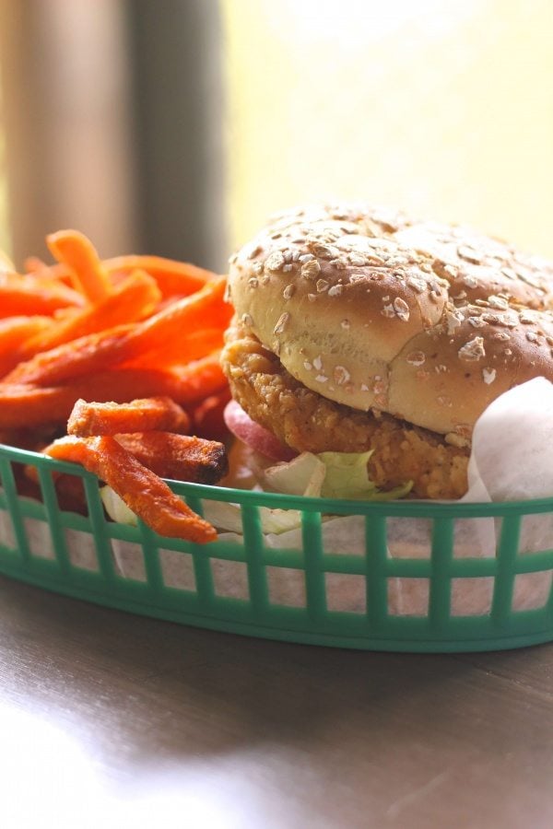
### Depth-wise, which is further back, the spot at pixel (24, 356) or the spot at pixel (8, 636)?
the spot at pixel (24, 356)

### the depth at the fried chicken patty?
17.8 inches

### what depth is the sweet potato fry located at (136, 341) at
20.2 inches

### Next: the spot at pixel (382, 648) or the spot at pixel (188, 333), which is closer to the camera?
the spot at pixel (382, 648)

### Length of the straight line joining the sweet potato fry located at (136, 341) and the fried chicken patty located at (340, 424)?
3.9 inches

